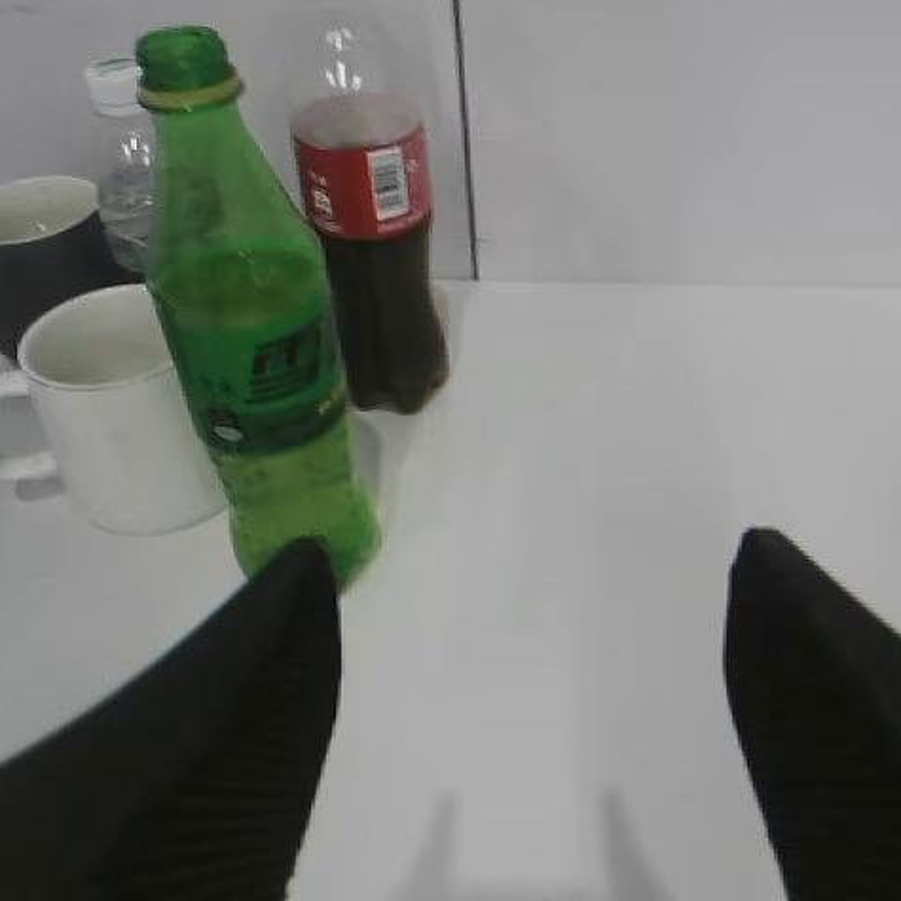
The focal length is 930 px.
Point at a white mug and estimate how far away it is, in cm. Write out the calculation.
Pixel: (118, 473)
Edge pixels: (40, 317), (119, 532)
Apparent span = √((119 − 40)² + (532 − 317)²) = 229 px
True span ≈ 10.3 cm
Depth = focal length × true span ÷ apparent span = 930 × 10.3 ÷ 229 = 41.8 cm
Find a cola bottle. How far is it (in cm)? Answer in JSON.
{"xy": [359, 131], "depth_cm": 40.9}
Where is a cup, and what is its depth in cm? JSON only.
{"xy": [31, 247], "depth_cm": 48.7}
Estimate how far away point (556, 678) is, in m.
0.37
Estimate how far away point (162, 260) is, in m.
0.30
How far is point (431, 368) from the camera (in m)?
0.50
